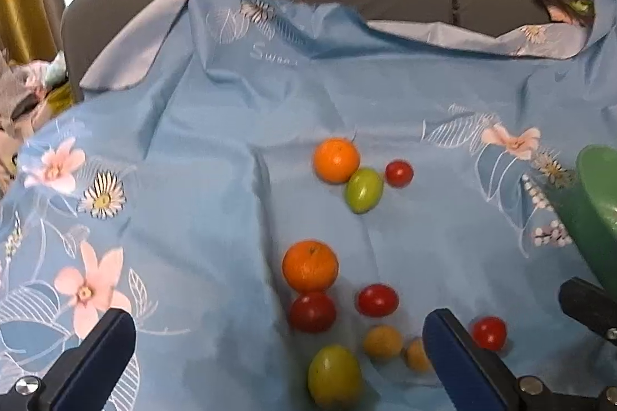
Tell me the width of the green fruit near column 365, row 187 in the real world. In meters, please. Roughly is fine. 0.03 meters
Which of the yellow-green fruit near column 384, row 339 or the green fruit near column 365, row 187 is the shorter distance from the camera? the yellow-green fruit
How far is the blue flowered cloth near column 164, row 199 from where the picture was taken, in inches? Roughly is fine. 13 inches
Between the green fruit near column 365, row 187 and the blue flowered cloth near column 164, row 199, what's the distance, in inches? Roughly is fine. 8 inches
